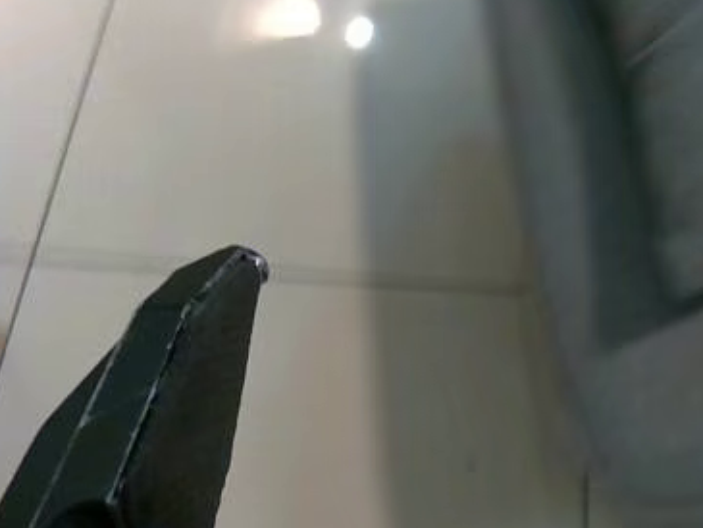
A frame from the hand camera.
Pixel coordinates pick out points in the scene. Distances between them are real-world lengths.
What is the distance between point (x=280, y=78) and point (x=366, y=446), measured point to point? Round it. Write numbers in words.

Seventeen inches.

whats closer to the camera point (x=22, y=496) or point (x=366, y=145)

Point (x=22, y=496).

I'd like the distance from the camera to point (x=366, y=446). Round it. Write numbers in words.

Thirty-three inches.

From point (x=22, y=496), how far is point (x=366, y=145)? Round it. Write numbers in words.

Thirty-three inches.

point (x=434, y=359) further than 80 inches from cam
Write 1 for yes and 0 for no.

0

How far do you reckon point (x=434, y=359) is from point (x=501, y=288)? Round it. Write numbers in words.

Four inches.

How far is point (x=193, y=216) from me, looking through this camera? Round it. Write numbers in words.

Thirty-six inches.

